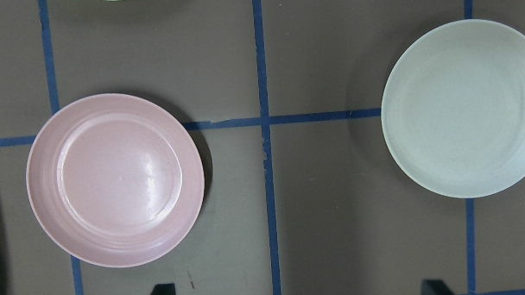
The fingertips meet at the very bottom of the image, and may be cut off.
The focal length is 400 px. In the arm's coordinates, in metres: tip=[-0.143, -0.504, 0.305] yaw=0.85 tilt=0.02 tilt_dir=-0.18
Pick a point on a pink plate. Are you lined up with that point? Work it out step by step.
Pink plate: at (116, 183)
Going straight down, the gripper lands at: (273, 161)
Gap right in the picture ≈ -0.191 m
Gap up in the picture ≈ -0.025 m
Picture right, in the arm's axes = (cos(yaw), sin(yaw)) = (cos(0.85), sin(0.85)) = (0.660, 0.751)
Picture up, in the arm's axes = (-sin(yaw), cos(yaw)) = (-0.751, 0.660)
Move = gap right × picture right + gap up × picture up = -0.191 × (0.660, 0.751) + (-0.025) × (-0.751, 0.660) = (-0.107, -0.160) m
Target = tip + move = (-0.143, -0.504) + (-0.107, -0.160) = (-0.250, -0.664) m
Length of the move = √((-0.107)² + (-0.160)²) = 0.192 m
Lined up (within 0.02 m)? 0.192 ≥ 0.02, so no
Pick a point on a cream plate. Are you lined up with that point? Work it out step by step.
Cream plate: at (461, 102)
Going straight down, the gripper lands at: (273, 161)
Gap right in the picture ≈ 0.223 m
Gap up in the picture ≈ 0.070 m
Picture right, in the arm's axes = (cos(yaw), sin(yaw)) = (cos(0.85), sin(0.85)) = (0.660, 0.751)
Picture up, in the arm's axes = (-sin(yaw), cos(yaw)) = (-0.751, 0.660)
Move = gap right × picture right + gap up × picture up = 0.223 × (0.660, 0.751) + 0.070 × (-0.751, 0.660) = (0.095, 0.214) m
Target = tip + move = (-0.143, -0.504) + (0.095, 0.214) = (-0.048, -0.290) m
Length of the move = √(0.095² + 0.214²) = 0.234 m
Lined up (within 0.02 m)? 0.234 ≥ 0.02, so no
